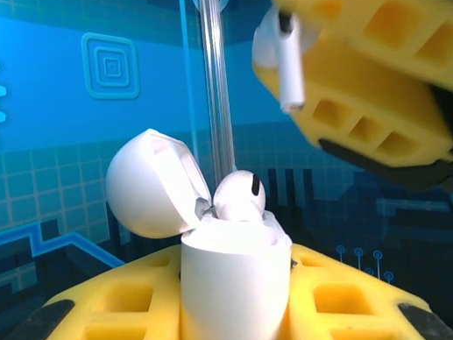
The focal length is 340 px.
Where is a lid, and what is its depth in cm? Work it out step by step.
Location: (158, 194)
Edges: (132, 139), (176, 234)
Apparent size = sqrt((176 - 132)^2 + (234 - 139)^2) = 105 px
Real size: about 1.9 cm
Depth = focal length * real size / apparent size = 340 * 1.9 / 105 = 6.2 cm
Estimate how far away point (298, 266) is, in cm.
7.1
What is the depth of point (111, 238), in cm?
60.4
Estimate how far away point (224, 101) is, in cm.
82.5
